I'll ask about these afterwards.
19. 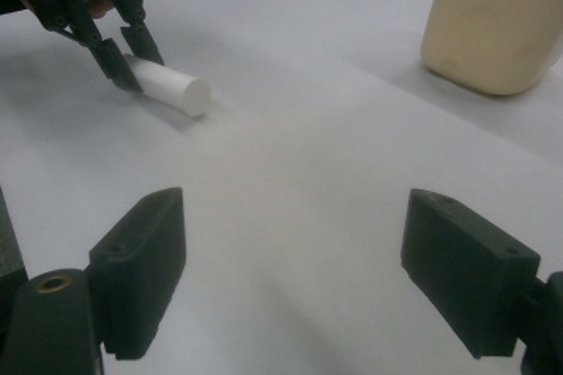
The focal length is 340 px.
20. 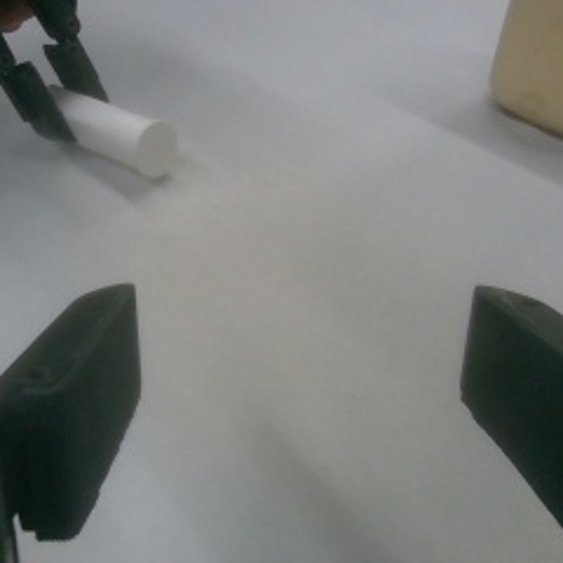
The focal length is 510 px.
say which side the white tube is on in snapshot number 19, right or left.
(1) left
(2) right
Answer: (1) left
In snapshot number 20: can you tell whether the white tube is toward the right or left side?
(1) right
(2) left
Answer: (2) left
